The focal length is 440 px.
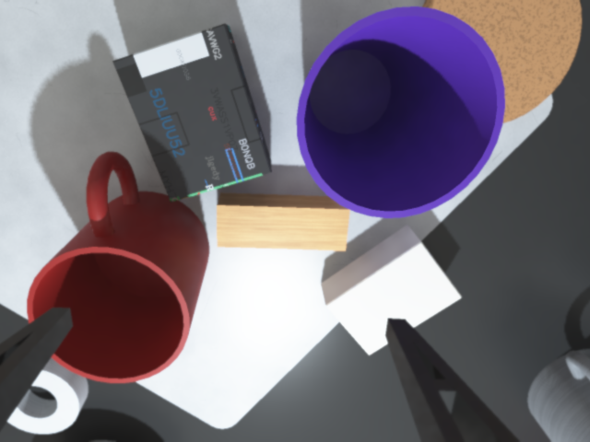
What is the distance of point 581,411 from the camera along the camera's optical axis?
12.73 inches

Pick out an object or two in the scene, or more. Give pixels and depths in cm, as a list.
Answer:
- cup (400, 111): 25.5 cm
- block (281, 222): 27.5 cm
- coaster (524, 43): 26.6 cm
- box (195, 112): 24.1 cm
- mug (122, 289): 30.9 cm

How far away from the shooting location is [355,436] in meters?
0.381

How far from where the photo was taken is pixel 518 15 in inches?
10.23

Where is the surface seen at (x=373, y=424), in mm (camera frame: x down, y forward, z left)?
(172, 377, -66)

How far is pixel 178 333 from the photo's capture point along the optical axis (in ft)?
0.825

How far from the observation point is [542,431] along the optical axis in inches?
15.38

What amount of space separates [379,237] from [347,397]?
14.5 centimetres

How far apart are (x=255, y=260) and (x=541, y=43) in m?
0.222

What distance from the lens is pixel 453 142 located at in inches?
7.80

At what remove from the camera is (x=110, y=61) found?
0.258 metres

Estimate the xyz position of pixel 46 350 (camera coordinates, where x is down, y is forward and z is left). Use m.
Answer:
(0.028, 0.094, 0.054)

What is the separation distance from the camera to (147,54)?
0.748ft

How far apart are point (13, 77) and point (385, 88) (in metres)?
0.224
